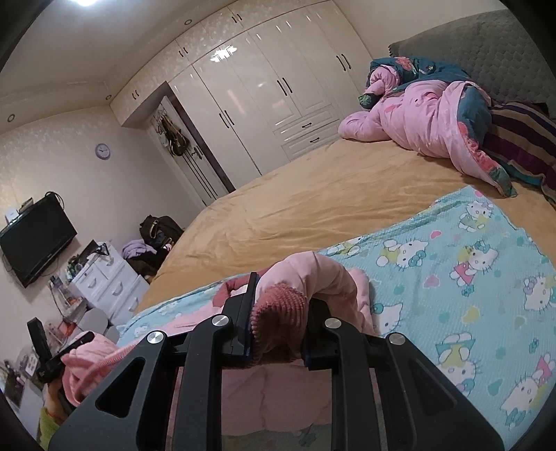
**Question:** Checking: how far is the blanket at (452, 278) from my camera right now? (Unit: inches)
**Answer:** 11.4 inches

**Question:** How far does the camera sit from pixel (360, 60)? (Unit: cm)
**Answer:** 180.8 centimetres

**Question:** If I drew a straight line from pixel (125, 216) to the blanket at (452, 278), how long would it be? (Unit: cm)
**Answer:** 271.7 centimetres

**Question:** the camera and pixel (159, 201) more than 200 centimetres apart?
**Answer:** yes

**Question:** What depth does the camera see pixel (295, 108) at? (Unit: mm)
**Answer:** 2206 millimetres

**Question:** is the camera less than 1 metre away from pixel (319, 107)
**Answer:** no

